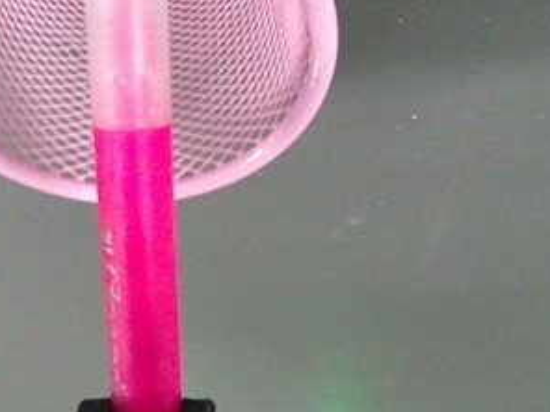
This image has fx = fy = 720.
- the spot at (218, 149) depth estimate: 180 mm
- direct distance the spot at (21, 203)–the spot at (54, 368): 169 mm
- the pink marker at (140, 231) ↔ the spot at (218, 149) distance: 51 mm
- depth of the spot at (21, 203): 325 mm
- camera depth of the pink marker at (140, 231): 133 mm
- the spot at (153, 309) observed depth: 138 mm
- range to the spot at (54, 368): 454 mm
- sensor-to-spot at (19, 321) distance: 406 mm
